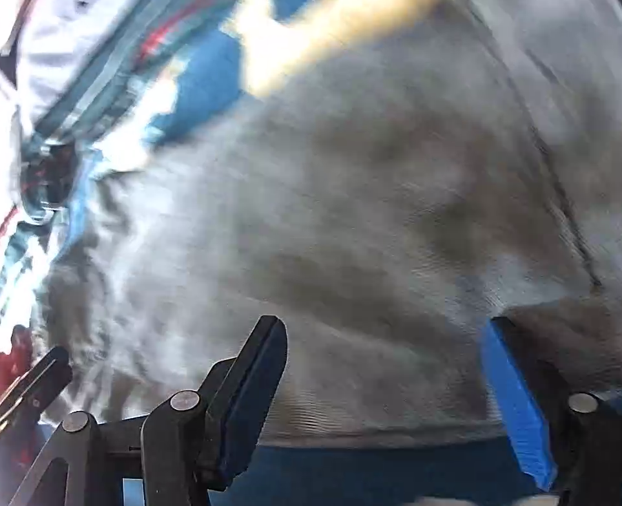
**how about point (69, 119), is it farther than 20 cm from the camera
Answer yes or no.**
Yes

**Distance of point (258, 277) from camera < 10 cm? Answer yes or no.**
No

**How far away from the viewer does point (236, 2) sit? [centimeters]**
29.5 cm

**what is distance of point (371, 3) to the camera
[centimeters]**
18.6 cm

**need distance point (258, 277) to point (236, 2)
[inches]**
10.0 in

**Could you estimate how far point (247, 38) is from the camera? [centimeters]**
26.7 cm

